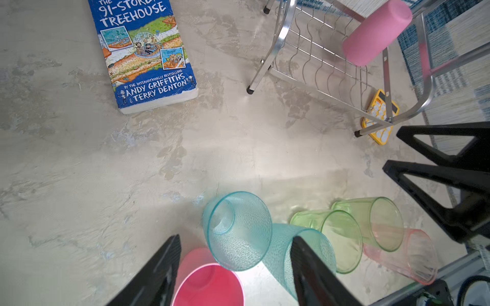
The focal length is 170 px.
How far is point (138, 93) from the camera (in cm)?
27.6
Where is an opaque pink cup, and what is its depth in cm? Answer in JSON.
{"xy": [387, 22], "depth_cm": 33.7}
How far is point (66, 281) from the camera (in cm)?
22.5
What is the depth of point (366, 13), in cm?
58.7
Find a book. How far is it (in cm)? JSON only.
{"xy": [152, 77], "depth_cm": 28.7}
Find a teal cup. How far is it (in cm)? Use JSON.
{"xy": [312, 234], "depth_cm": 23.0}
